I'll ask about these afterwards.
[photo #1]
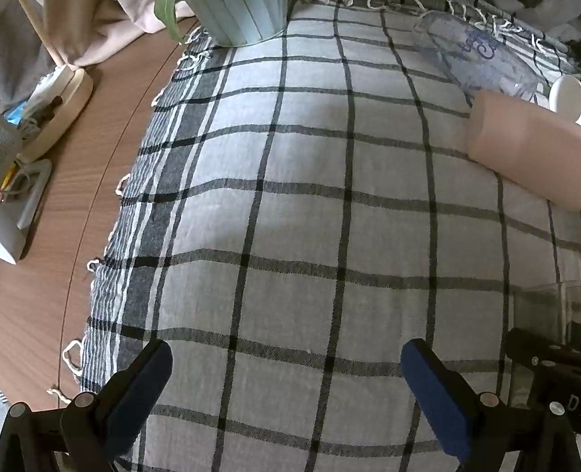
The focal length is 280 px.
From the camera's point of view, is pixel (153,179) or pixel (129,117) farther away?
I think pixel (129,117).
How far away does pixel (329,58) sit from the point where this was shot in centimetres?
Pixel (329,58) sits about 24 cm away.
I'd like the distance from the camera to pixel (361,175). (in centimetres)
About 19 cm.
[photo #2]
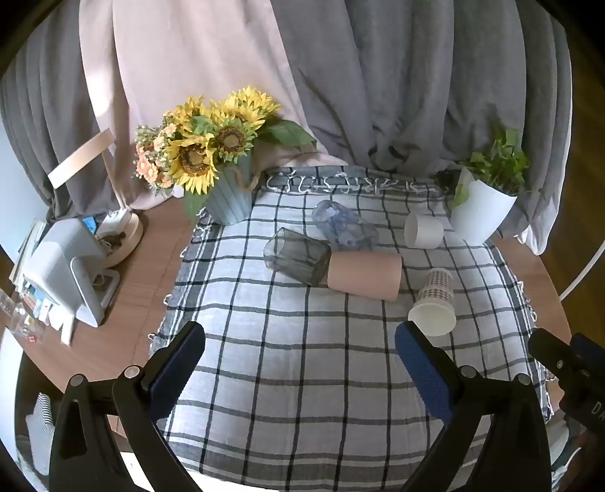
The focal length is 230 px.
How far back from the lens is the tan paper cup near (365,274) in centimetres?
Around 32 cm.
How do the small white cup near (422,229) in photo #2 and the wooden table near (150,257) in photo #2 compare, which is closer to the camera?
It looks like the small white cup is nearer.
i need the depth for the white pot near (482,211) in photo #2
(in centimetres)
It's roughly 35 cm from the lens.
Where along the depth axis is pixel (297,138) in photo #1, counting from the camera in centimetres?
21 cm.
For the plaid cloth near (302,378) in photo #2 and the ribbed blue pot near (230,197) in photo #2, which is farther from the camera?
The ribbed blue pot sits farther back.
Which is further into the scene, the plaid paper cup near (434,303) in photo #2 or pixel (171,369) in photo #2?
The plaid paper cup near (434,303) in photo #2.
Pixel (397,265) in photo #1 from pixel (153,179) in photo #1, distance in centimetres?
approx 20 cm
